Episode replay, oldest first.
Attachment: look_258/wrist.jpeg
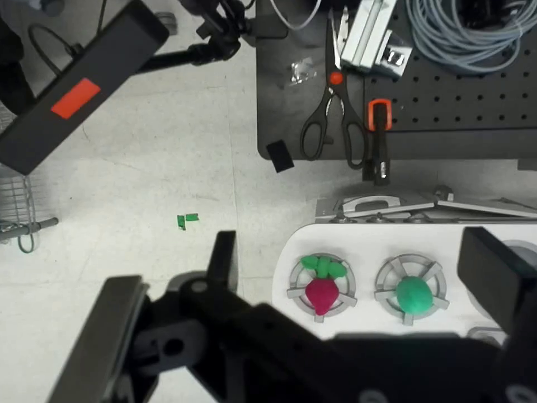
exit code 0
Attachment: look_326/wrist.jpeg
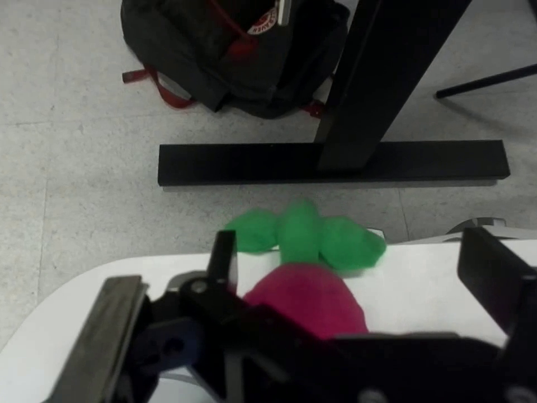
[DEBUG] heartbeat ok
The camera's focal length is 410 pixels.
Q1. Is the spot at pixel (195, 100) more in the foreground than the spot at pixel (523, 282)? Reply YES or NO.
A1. NO.

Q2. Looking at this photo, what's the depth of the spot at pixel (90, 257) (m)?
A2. 0.695 metres.

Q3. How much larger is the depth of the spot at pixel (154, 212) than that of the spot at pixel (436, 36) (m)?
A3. 0.332 metres.

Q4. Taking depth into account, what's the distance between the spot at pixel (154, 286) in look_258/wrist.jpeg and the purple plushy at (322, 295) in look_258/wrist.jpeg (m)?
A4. 0.800 metres.

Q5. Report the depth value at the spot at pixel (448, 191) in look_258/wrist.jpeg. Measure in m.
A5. 0.929 metres.

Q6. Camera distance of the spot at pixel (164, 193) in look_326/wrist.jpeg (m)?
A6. 0.737 metres.

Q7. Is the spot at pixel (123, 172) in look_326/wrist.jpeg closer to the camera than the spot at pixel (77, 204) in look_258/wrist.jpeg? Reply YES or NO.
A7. YES.

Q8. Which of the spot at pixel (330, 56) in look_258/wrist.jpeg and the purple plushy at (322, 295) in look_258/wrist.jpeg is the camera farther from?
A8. The purple plushy at (322, 295) in look_258/wrist.jpeg.

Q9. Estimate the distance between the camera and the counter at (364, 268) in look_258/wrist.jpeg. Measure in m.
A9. 0.818 metres.

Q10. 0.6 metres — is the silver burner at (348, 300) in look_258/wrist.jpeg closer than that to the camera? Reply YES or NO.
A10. NO.

